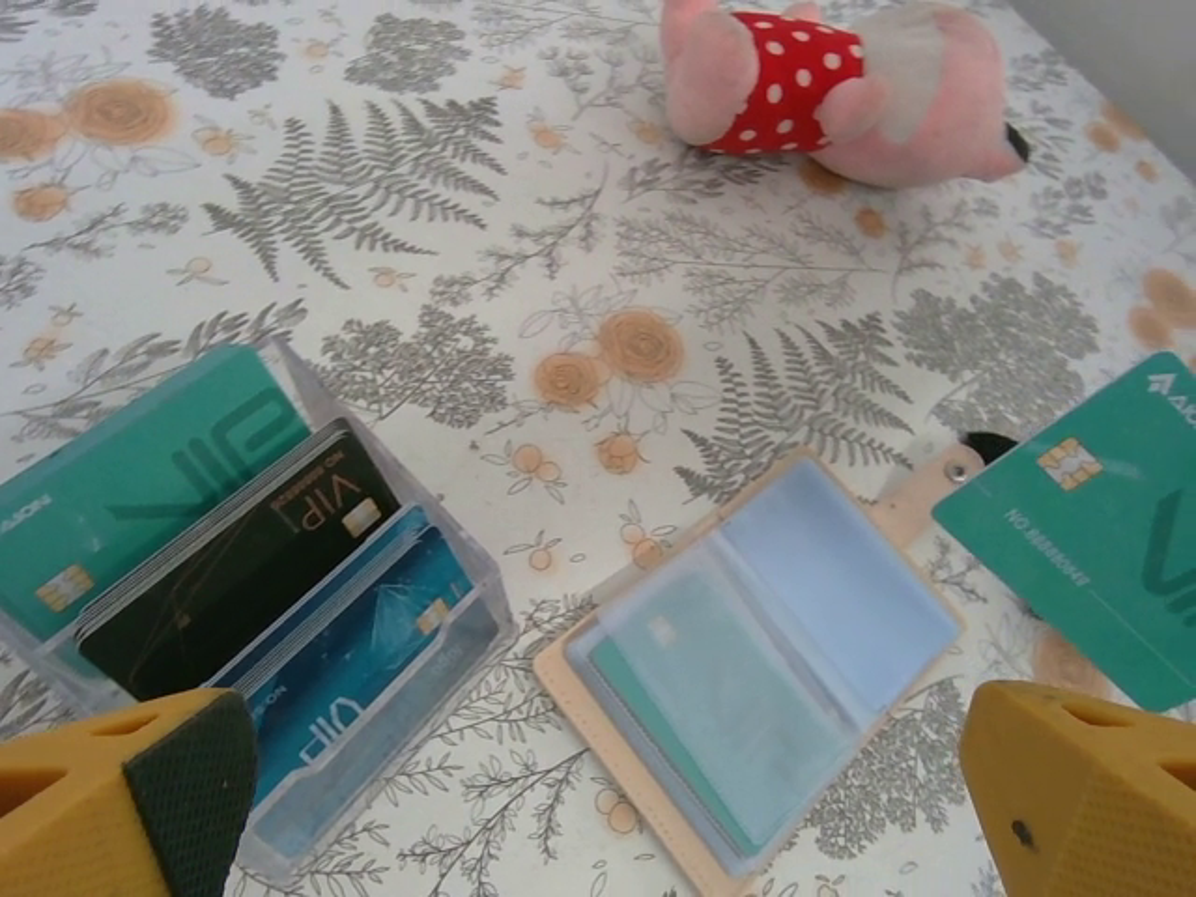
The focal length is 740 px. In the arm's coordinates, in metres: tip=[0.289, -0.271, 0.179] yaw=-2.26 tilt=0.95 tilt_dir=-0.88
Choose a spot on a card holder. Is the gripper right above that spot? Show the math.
Card holder: at (729, 677)
Going straight down, the gripper lands at: (476, 790)
Offset right in the image: about 0.089 m
Offset up in the image: about 0.037 m
Image right, in the arm's axes = (cos(yaw), sin(yaw)) = (cos(-2.26), sin(-2.26)) = (-0.636, -0.772)
Image up, in the arm's axes = (-sin(yaw), cos(yaw)) = (0.772, -0.636)
Move = offset right * image right + offset up * image up = 0.089 * (-0.636, -0.772) + 0.037 * (0.772, -0.636) = (-0.028, -0.092) m
Goal = tip + move = (0.289, -0.271) + (-0.028, -0.092) = (0.261, -0.363) m
Length of the move = sqrt((-0.028)^2 + (-0.092)^2) = 0.096 m
Lined up (within 0.02 m)? 0.096 >= 0.02, so no
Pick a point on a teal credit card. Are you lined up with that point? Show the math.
Teal credit card: at (1081, 518)
Going straight down, the gripper lands at: (476, 790)
Offset right in the image: about 0.110 m
Offset up in the image: about 0.044 m
Image right, in the arm's axes = (cos(yaw), sin(yaw)) = (cos(-2.26), sin(-2.26)) = (-0.636, -0.772)
Image up, in the arm's axes = (-sin(yaw), cos(yaw)) = (0.772, -0.636)
Move = offset right * image right + offset up * image up = 0.110 * (-0.636, -0.772) + 0.044 * (0.772, -0.636) = (-0.036, -0.113) m
Goal = tip + move = (0.289, -0.271) + (-0.036, -0.113) = (0.253, -0.384) m
Length of the move = sqrt((-0.036)^2 + (-0.113)^2) = 0.119 m
Lined up (within 0.02 m)? 0.119 >= 0.02, so no
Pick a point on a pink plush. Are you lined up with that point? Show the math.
Pink plush: at (894, 101)
Going straight down, the gripper lands at: (476, 790)
Offset right in the image: about 0.178 m
Offset up in the image: about 0.301 m
Image right, in the arm's axes = (cos(yaw), sin(yaw)) = (cos(-2.26), sin(-2.26)) = (-0.636, -0.772)
Image up, in the arm's axes = (-sin(yaw), cos(yaw)) = (0.772, -0.636)
Move = offset right * image right + offset up * image up = 0.178 * (-0.636, -0.772) + 0.301 * (0.772, -0.636) = (0.119, -0.329) m
Goal = tip + move = (0.289, -0.271) + (0.119, -0.329) = (0.408, -0.600) m
Length of the move = sqrt(0.119^2 + (-0.329)^2) = 0.350 m
Lined up (within 0.02 m)? 0.350 >= 0.02, so no
